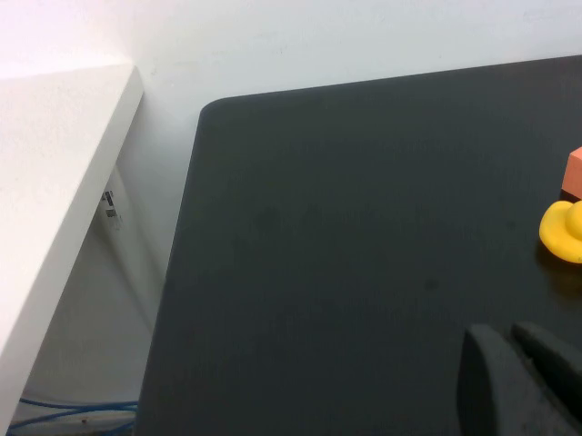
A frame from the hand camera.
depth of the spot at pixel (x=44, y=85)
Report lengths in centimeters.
67.4 centimeters
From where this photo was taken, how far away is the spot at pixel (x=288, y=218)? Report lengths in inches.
19.7 inches
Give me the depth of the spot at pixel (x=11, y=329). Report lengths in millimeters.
380 millimeters
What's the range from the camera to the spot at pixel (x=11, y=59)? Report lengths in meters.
0.674 meters
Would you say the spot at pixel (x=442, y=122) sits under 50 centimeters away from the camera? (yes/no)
No
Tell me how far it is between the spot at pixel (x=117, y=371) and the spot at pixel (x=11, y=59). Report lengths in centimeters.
57.2 centimeters
